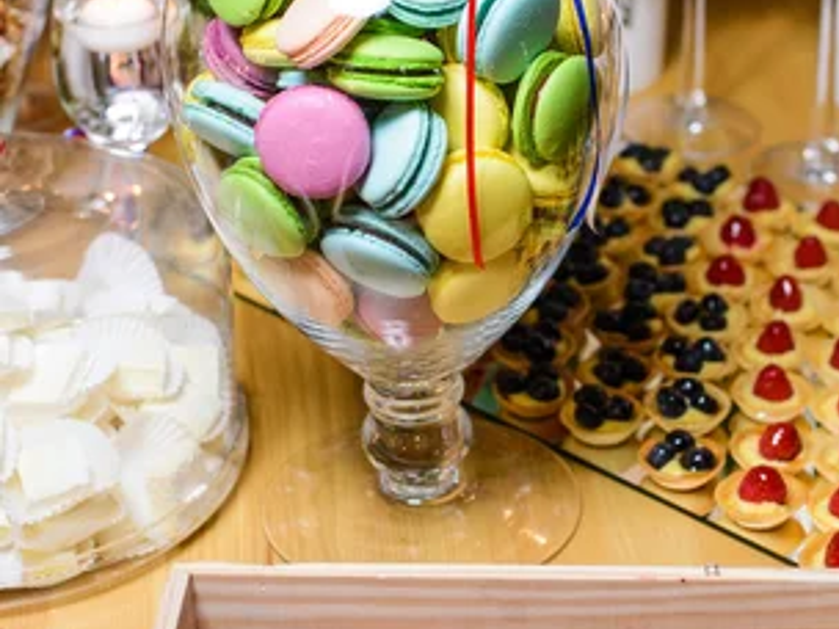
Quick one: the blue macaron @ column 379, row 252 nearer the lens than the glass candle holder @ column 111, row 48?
yes
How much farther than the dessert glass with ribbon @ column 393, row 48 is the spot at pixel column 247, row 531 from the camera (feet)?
around 0.6 feet
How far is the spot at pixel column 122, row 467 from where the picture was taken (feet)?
around 4.2 feet
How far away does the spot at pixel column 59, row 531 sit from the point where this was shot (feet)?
around 4.1 feet
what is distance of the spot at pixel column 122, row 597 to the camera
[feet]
around 4.2 feet
